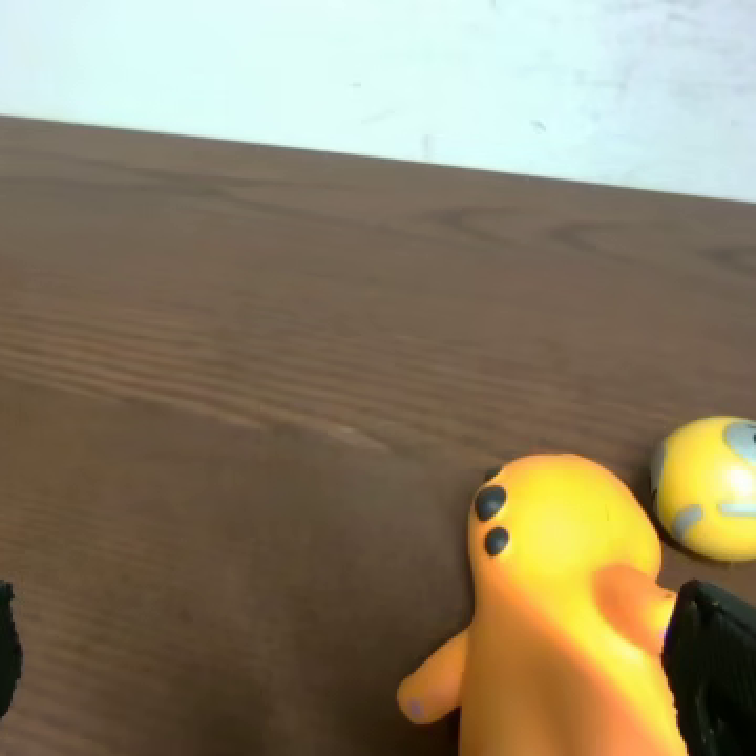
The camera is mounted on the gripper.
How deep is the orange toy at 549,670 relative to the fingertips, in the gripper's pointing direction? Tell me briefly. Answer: Estimated 6.3 cm.
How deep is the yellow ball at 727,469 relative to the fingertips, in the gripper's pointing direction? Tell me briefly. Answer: Estimated 14.4 cm.
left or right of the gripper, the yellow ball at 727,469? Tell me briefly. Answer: Going by the photo, right.
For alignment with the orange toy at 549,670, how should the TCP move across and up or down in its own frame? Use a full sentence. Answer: It's 6.1 cm right and 8.3 cm down in the gripper's frame.
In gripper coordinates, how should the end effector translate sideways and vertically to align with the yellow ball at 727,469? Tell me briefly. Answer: You'd move 14.9 cm right and 7.0 cm down.
